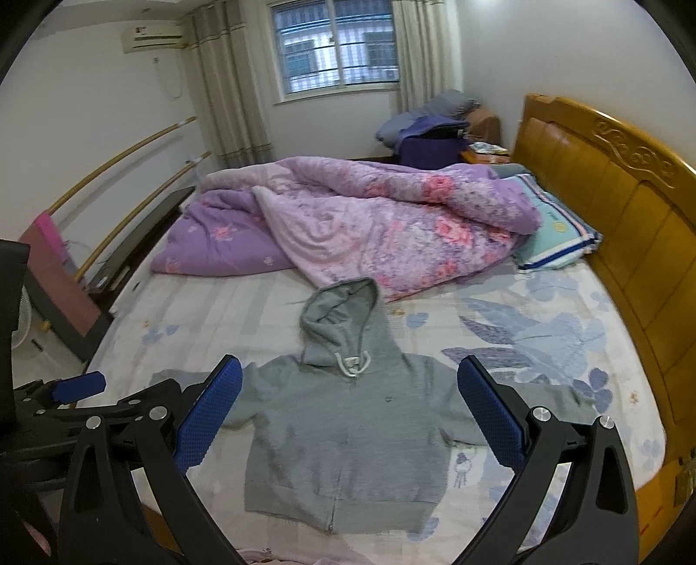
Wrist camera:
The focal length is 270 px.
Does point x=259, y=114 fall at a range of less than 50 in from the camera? No.
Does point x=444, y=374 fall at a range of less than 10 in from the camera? No.
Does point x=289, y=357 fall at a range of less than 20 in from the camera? No.
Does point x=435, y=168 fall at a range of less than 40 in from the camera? No.
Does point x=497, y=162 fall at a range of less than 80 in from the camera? Yes.
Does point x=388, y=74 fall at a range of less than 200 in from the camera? Yes.
